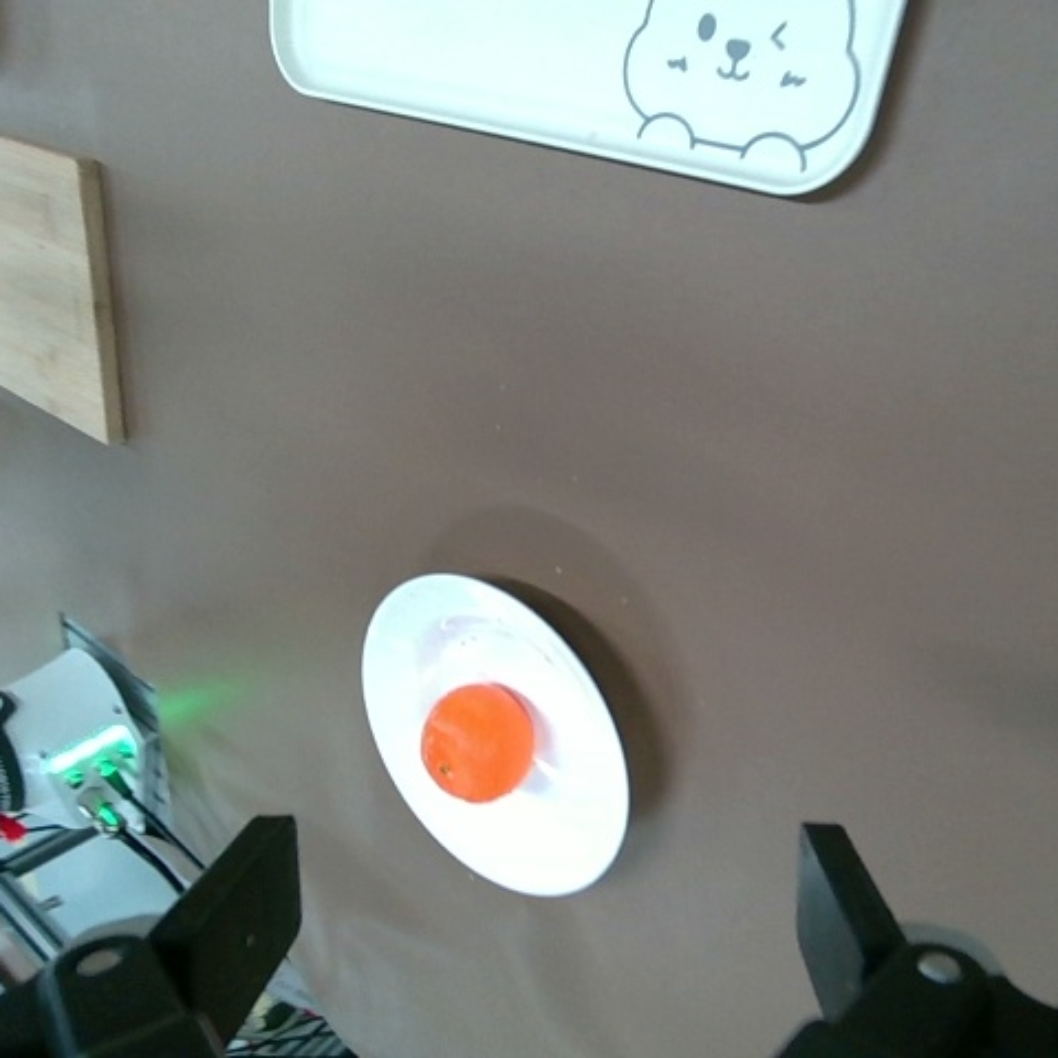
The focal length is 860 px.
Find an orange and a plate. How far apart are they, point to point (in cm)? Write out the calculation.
Orange: at (477, 739), depth ≈ 52.7 cm
Plate: at (446, 629), depth ≈ 57.2 cm
Gap across the image ≈ 6.9 cm
Depth gap = 57.2 − 52.7 = 4.5 cm
Straight-line distance = √(gap across the image² + depth gap²) = √(6.9² + 4.5²) = 8.2 cm
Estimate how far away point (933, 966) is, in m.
0.105
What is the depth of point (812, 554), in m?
0.421
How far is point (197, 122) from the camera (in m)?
0.593
